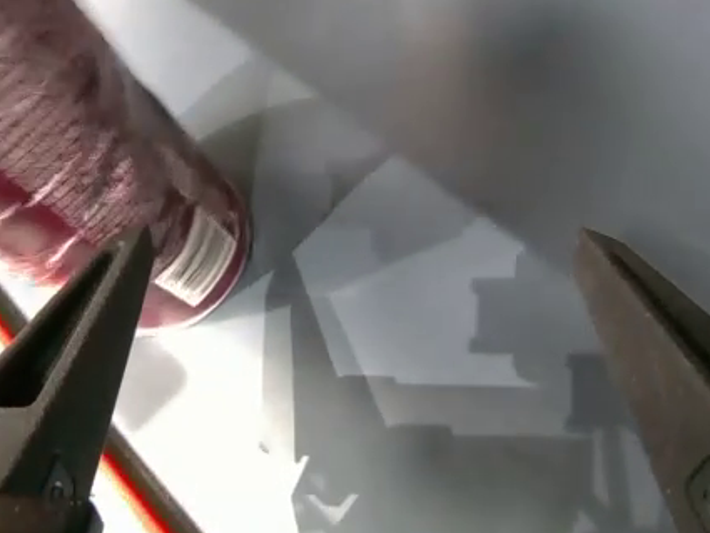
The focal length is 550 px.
the depth at point 206,395? Answer in mm.
192mm
the depth at point 187,97? Answer in mm.
236mm
the depth at point 79,161? Answer in mm.
122mm
the depth at point 618,182? Answer in mm.
207mm
the depth at point 423,360? Answer in mm.
190mm
the depth at point 453,304? Answer in mm.
196mm
